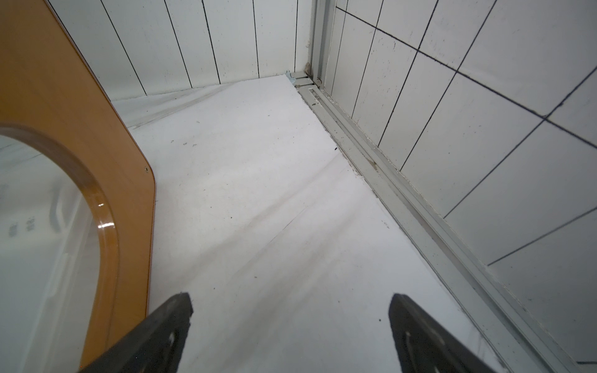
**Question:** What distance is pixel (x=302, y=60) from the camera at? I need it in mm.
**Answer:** 432 mm

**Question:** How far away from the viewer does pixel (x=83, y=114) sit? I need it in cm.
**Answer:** 13.5 cm

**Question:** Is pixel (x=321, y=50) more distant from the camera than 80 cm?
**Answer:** nope

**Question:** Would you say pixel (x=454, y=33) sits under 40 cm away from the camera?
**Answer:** yep

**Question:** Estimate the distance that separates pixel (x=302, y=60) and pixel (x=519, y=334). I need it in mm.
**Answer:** 470 mm

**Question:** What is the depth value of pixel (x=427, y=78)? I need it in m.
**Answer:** 0.240 m

